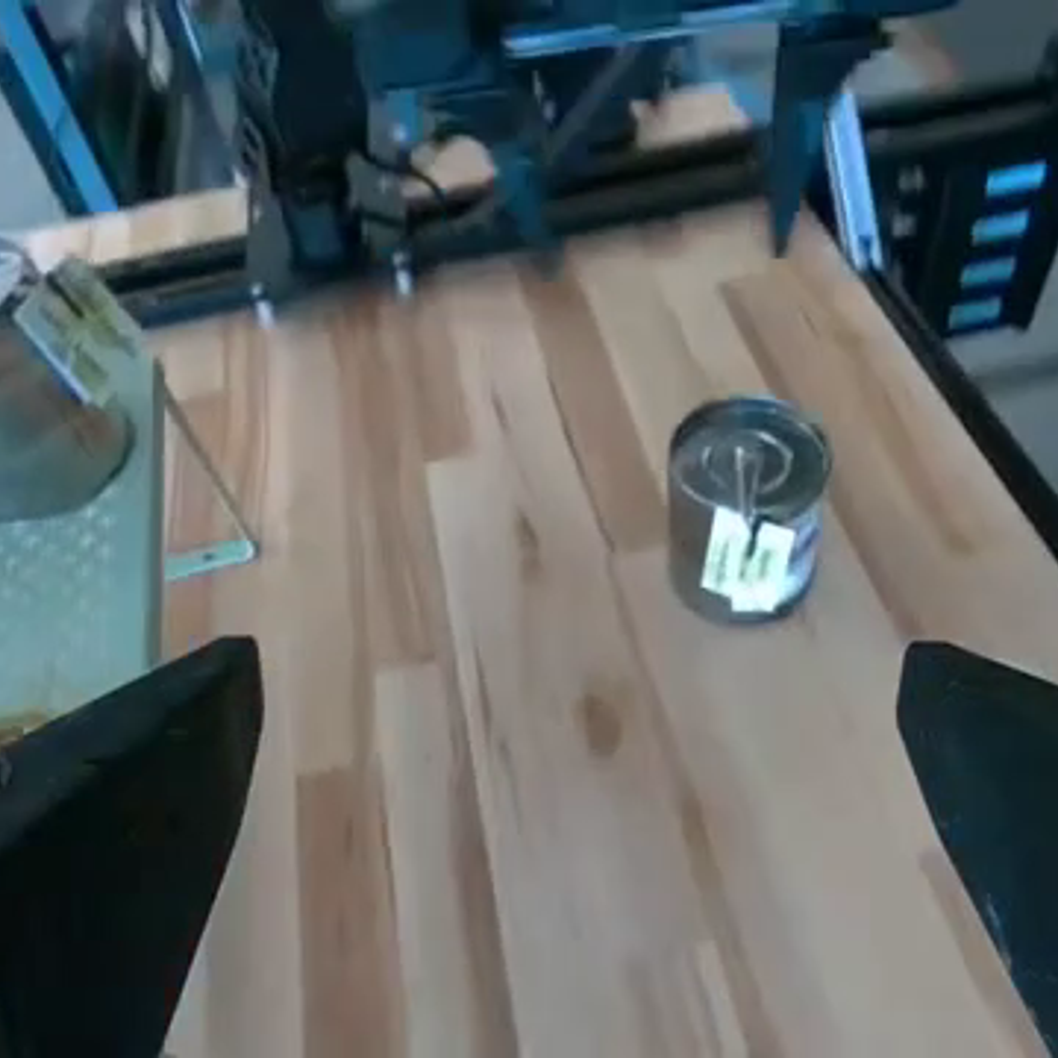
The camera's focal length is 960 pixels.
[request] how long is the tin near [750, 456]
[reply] The physical length of the tin near [750, 456] comes to roughly 11.2 centimetres.
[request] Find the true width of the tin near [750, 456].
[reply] For the tin near [750, 456], the width is 6.9 centimetres.
